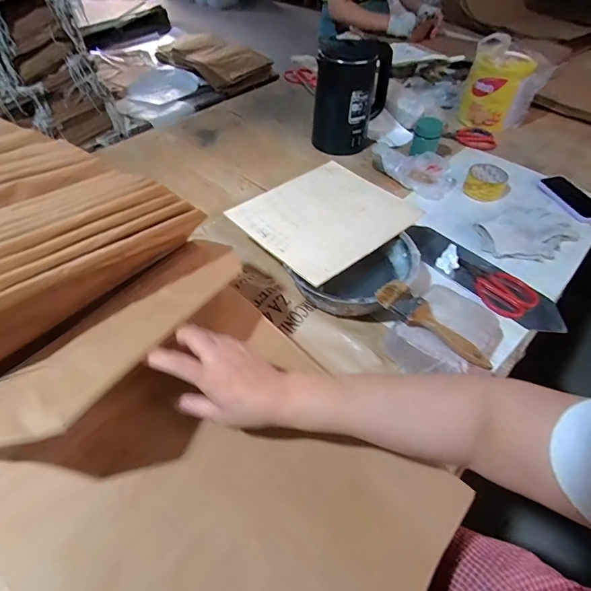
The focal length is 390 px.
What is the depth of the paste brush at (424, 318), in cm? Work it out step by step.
Opposite edges: (376, 291), (492, 366)
Physical span parallel to the image plane: about 19.0 cm
Span in the image = sqrt((492 - 376)^2 + (366 - 291)^2) = 138 px
Depth = focal length * physical span / span in the image = 390 * 19.0 / 138 = 53.7 cm
